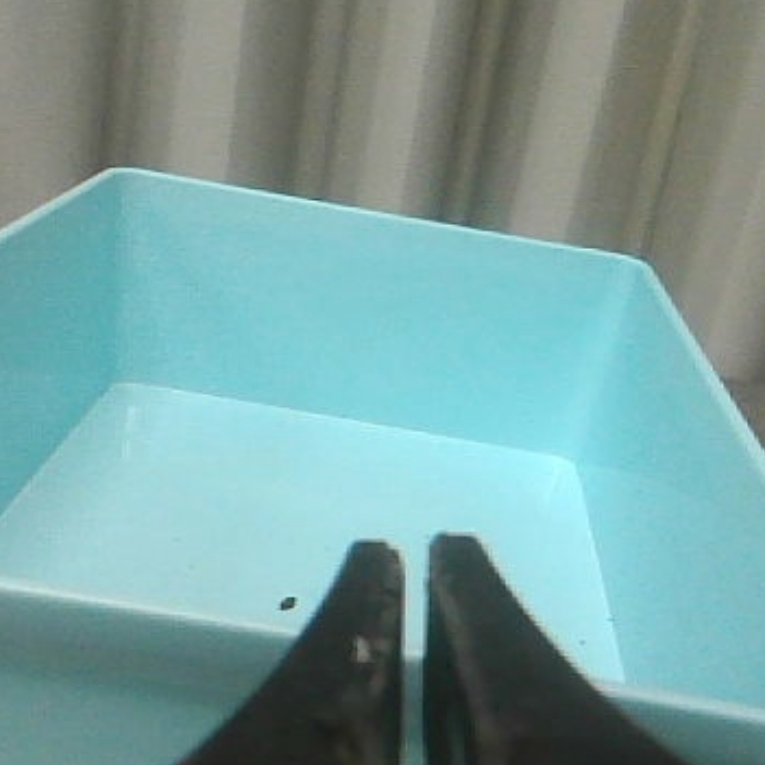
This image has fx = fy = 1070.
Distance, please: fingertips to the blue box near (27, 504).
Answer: 12.0in
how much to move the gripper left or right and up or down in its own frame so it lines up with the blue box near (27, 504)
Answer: left 5.3in / down 4.4in
